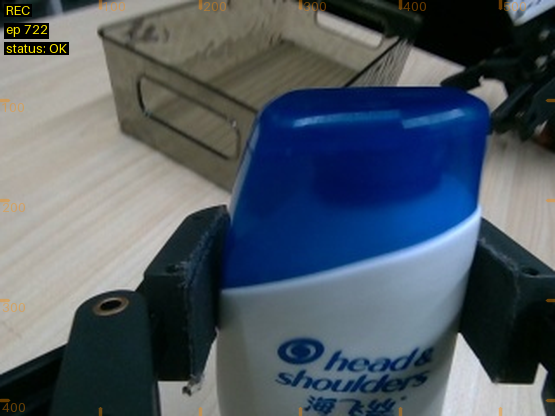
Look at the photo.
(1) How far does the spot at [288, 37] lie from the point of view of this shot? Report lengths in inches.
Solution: 17.7 inches.
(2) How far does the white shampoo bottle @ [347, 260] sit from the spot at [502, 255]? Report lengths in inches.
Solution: 1.3 inches.
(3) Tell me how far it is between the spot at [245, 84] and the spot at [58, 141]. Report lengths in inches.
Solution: 6.9 inches.
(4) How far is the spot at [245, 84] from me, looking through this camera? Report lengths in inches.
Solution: 14.8 inches.
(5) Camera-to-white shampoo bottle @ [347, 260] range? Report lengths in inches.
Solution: 2.7 inches.
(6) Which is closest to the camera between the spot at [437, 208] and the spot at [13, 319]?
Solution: The spot at [437, 208].
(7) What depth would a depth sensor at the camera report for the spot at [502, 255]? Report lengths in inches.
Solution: 2.9 inches.
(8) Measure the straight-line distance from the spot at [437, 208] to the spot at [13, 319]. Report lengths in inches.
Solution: 8.3 inches.
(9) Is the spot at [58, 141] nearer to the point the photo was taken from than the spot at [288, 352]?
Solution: No.
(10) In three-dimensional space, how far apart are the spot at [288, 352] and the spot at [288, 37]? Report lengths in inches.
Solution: 17.3 inches.
